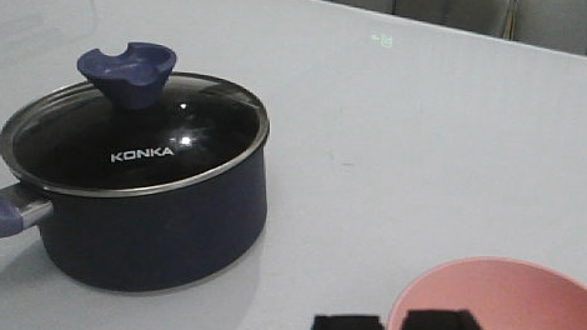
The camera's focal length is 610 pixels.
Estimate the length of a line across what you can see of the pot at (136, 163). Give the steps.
True span ~ 16.9 cm
Edge pixels: (85, 283), (179, 74)
Span in the image = sqrt((179 - 85)**2 + (283 - 74)**2) = 229 px
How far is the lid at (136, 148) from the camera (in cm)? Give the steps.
True span ~ 7.8 cm
Edge pixels: (120, 74), (147, 193)
Span in the image = sqrt((147 - 120)**2 + (193 - 74)**2) = 122 px
Depth = focal length * true span / span in the image = 610 * 7.8 / 122 = 39.0 cm
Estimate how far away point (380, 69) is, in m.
0.755
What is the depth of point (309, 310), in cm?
41.5
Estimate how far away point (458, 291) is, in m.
0.377
